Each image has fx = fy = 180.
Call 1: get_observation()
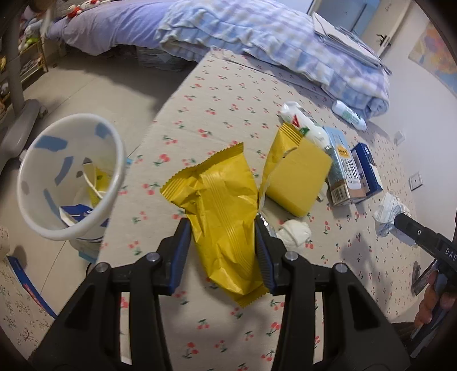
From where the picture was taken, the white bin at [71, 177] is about 264 mm away.
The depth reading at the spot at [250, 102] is 277 mm.
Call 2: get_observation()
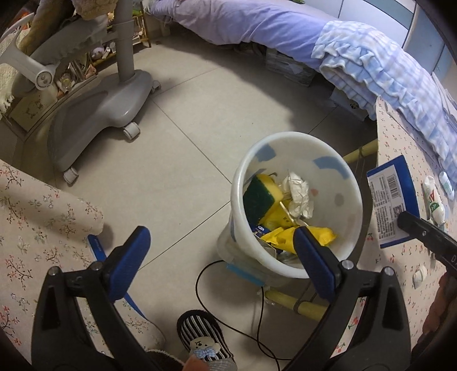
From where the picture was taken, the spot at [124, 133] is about 610 mm away.
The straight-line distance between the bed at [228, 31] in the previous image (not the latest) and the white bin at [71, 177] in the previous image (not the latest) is 494 mm.
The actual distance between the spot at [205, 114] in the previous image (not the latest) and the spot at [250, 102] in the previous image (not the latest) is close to 93 mm.
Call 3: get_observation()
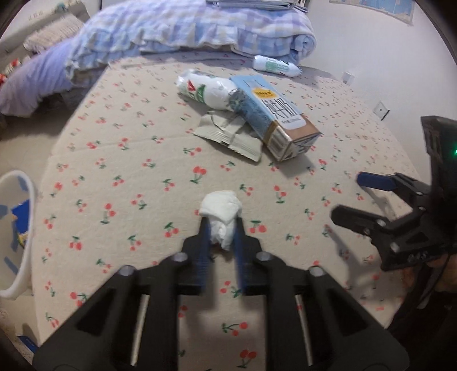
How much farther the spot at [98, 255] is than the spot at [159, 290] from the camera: 44 mm.
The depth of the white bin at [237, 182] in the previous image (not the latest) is 183 mm.
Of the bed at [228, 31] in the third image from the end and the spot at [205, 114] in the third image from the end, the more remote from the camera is the bed at [228, 31] in the third image from the end.
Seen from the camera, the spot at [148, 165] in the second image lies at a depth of 550 mm.
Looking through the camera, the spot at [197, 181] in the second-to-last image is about 527 mm away.
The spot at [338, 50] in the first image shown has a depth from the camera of 271 mm.
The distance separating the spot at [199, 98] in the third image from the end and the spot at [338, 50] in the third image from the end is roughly 380 mm.
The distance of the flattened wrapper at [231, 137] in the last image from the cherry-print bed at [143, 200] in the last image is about 101 mm.
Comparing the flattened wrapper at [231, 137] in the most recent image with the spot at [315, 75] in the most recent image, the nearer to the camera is the flattened wrapper at [231, 137] in the most recent image.
